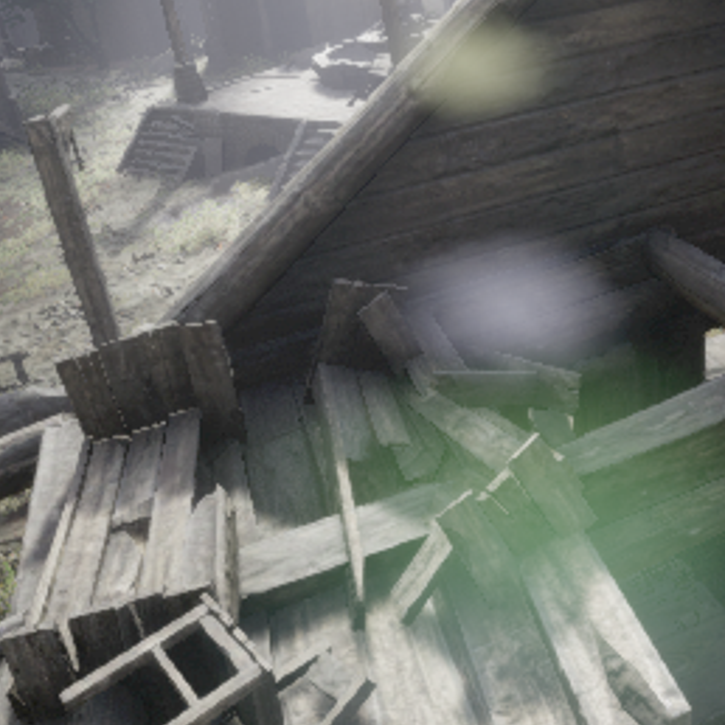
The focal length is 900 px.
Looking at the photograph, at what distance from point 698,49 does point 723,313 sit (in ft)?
7.52

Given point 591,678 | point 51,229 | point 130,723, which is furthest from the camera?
point 51,229

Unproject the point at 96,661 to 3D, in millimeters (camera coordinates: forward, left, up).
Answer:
(4511, 1121, -1238)

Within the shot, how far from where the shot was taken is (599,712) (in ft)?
12.4

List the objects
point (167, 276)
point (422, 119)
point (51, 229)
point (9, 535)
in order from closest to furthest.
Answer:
1. point (422, 119)
2. point (9, 535)
3. point (167, 276)
4. point (51, 229)

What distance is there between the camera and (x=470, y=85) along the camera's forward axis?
21.9 feet

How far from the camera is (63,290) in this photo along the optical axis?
64.9 feet

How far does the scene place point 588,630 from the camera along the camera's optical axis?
13.6 ft

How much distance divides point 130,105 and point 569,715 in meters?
37.1

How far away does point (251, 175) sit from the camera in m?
24.9

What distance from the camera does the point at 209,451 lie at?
6455 mm

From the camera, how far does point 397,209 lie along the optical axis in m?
7.01

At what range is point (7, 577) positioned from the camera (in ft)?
34.5

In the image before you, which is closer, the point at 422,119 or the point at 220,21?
the point at 422,119

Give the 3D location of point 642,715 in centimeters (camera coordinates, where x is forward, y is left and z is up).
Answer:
(380, -112, -135)

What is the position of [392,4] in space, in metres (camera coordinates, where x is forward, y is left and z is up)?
(19.71, -0.63, 8.27)

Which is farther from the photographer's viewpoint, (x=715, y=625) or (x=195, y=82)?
(x=195, y=82)

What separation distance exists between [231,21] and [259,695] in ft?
152

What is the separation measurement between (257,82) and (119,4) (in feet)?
92.6

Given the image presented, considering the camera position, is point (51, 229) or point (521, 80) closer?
point (521, 80)

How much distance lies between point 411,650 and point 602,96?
447 cm

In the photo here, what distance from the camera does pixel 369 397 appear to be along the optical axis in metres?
6.24

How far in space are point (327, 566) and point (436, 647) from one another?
0.74 meters
